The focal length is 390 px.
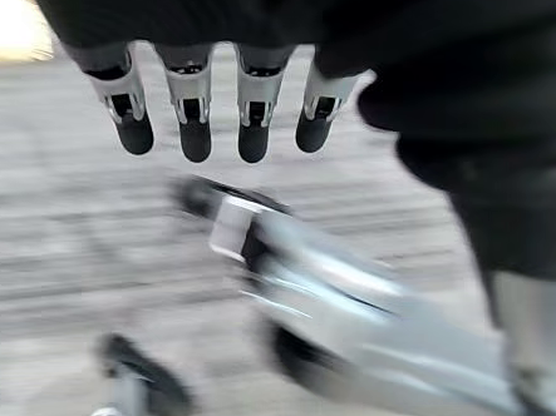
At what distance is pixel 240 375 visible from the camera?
71.5 cm

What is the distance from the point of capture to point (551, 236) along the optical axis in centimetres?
9.4

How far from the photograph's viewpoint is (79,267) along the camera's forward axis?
2.183ft

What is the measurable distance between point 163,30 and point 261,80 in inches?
3.03

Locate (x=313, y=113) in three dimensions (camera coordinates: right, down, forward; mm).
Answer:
(15, -41, 178)

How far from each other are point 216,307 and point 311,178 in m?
0.30

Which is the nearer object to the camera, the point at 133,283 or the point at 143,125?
the point at 143,125

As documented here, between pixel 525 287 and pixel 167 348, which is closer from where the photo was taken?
pixel 525 287

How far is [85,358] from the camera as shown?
65.4 centimetres

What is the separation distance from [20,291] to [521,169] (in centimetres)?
76.8

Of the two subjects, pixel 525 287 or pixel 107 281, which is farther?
pixel 107 281

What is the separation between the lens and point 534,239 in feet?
0.32

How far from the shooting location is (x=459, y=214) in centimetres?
10.6

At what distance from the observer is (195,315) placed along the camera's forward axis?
27.51 inches

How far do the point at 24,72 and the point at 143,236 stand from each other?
0.34 meters

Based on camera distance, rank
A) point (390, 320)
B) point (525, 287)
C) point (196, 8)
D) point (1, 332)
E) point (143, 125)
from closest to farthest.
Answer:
1. point (196, 8)
2. point (525, 287)
3. point (143, 125)
4. point (390, 320)
5. point (1, 332)

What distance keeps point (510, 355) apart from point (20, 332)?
74.6 centimetres

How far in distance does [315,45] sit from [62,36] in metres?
0.06

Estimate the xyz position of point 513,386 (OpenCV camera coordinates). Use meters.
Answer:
(0.102, 0.078, 0.171)

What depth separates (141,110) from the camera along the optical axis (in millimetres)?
165

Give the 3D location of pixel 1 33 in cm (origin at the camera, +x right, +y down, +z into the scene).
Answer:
(-45.6, -28.8, 64.8)

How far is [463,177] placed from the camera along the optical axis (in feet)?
0.27

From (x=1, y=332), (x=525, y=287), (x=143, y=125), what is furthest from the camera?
(x=1, y=332)
